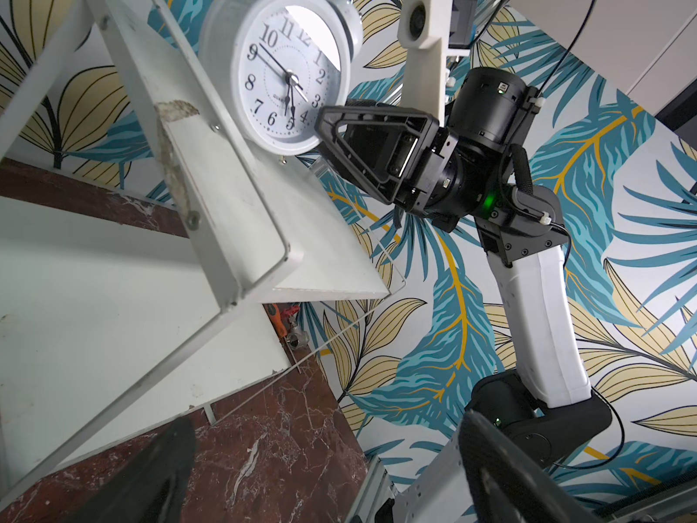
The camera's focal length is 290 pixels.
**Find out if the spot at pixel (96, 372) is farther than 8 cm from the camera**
yes

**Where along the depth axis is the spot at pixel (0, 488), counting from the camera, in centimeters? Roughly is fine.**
14 cm

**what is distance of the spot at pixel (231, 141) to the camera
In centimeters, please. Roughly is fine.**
11 cm

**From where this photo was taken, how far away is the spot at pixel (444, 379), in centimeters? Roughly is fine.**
76 cm

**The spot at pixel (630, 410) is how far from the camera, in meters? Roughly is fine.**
0.65 m

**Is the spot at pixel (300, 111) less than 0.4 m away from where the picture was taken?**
yes

